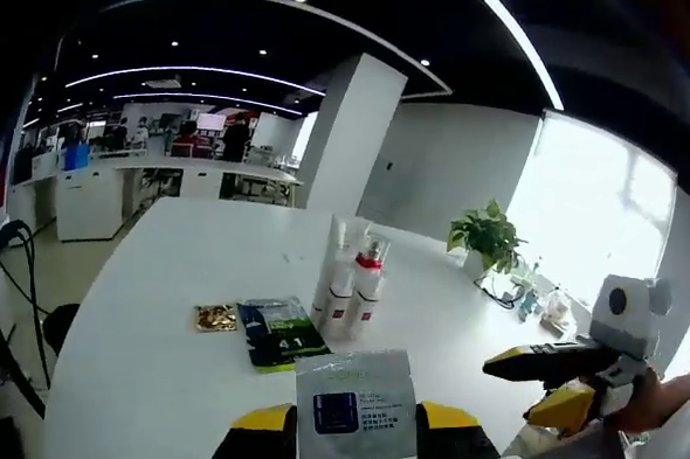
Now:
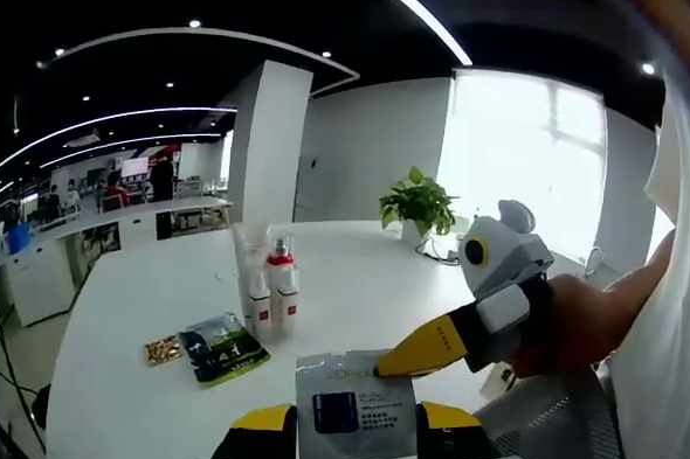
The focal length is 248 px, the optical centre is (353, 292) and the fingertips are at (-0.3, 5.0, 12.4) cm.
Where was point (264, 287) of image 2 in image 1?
[348, 287]
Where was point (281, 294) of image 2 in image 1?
[361, 298]
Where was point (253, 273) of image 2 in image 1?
[340, 269]
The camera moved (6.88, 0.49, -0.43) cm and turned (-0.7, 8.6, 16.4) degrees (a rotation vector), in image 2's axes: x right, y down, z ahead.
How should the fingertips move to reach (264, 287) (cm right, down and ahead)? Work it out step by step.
Same point in image 1: (348, 287)
Lens distortion: too large to triangulate
Depth by eye ≈ 34.3 cm
Right of the camera ≈ -12.8 cm
Down from the camera ≈ -0.7 cm
Offset = (right, down, depth) − fingertips = (-12.8, -0.7, 34.3) − (-0.3, 5.0, 12.4) = (-12.5, -5.7, 21.9) cm
Is that point where the fingertips would close? no
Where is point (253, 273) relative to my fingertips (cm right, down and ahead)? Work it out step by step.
Same point in image 1: (340, 269)
Lens distortion: too large to triangulate
Depth by eye ≈ 33.9 cm
Right of the camera ≈ -14.5 cm
Down from the camera ≈ -2.8 cm
Offset = (right, down, depth) − fingertips = (-14.5, -2.8, 33.9) − (-0.3, 5.0, 12.4) = (-14.2, -7.8, 21.5) cm
Is that point where the fingertips would close? no
